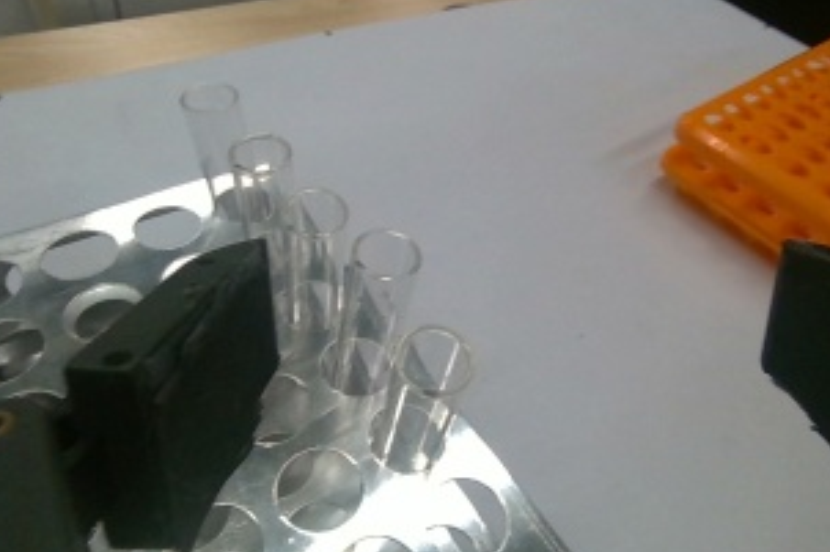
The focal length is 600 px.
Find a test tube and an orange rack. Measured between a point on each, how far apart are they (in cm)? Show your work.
Test tube: pixel (432, 377), depth ≈ 15.5 cm
Orange rack: pixel (828, 157), depth ≈ 31.3 cm
Difference across the image ≈ 22.0 cm
Depth difference = 31.3 - 15.5 = 15.8 cm
Distance = √(difference across the image² + depth difference²) = √(22.0² + 15.8²) = 27.1 cm
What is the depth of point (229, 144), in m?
0.165
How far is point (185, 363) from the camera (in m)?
0.069
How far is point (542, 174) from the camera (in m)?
0.344
